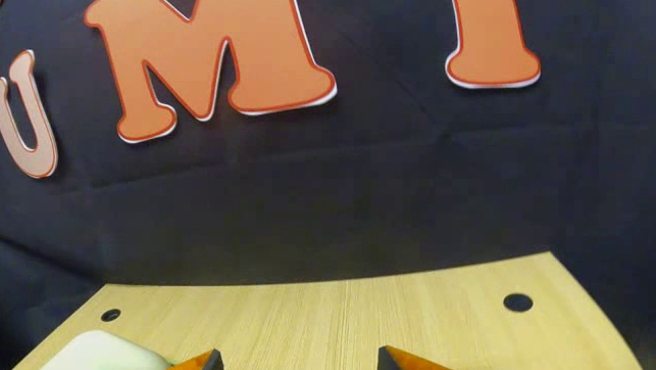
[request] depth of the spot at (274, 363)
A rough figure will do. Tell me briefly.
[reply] The distance from the camera to the spot at (274, 363) is 0.43m.
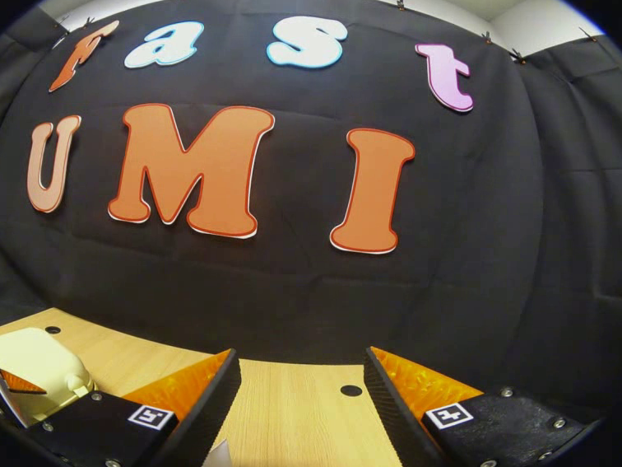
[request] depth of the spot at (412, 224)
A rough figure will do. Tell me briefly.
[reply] The distance from the camera to the spot at (412, 224) is 0.58m.
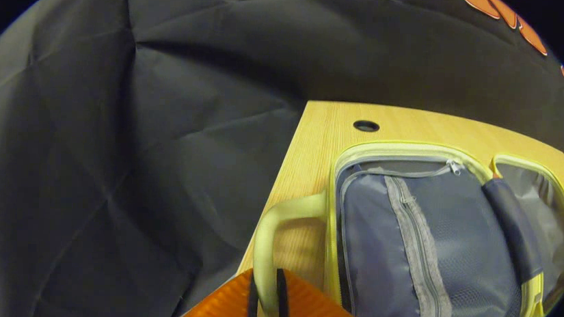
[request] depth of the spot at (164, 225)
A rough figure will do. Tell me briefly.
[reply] The distance from the camera to the spot at (164, 225) is 0.65m.
